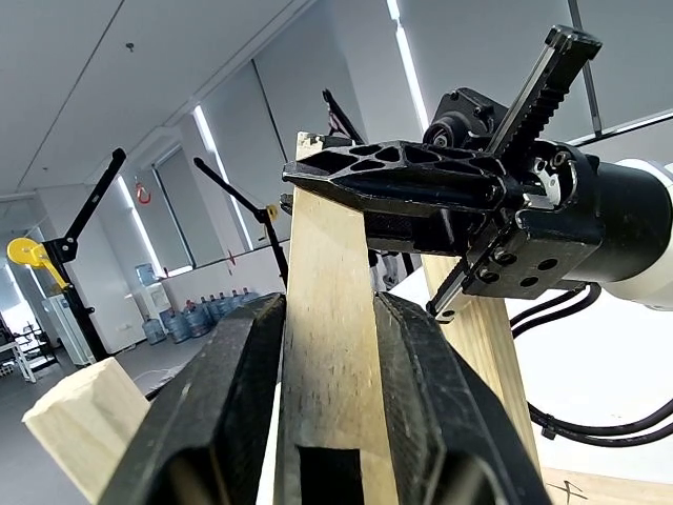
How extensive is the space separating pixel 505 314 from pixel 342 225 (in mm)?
106

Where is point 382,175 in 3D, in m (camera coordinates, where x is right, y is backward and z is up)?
(0.015, -0.108, 0.034)

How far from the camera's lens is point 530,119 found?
0.113m

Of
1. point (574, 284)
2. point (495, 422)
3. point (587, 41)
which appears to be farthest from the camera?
point (574, 284)

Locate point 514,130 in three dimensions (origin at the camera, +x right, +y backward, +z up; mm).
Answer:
(64, -115, 52)

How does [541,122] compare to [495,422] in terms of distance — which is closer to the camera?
[495,422]

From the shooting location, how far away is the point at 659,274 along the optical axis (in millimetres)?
126

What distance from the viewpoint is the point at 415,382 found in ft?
0.196

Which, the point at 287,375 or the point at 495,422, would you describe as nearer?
the point at 495,422

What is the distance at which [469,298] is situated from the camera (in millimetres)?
144

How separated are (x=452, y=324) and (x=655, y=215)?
9.0cm

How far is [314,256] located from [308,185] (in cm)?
3.0

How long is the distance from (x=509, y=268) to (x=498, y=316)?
0.061 m

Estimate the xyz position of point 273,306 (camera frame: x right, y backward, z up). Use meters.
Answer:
(-0.017, -0.088, -0.009)

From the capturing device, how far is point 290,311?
9.4cm

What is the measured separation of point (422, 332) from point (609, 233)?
3.69 inches

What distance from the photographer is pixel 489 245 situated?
110 millimetres

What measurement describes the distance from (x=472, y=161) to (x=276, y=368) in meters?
0.098

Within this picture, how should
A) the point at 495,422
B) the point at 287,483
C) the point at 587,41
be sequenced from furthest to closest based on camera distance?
the point at 587,41, the point at 287,483, the point at 495,422

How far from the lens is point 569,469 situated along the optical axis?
26.4 cm

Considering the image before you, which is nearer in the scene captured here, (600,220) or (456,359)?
(456,359)

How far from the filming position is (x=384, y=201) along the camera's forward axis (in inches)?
4.26

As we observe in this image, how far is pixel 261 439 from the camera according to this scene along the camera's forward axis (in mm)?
70
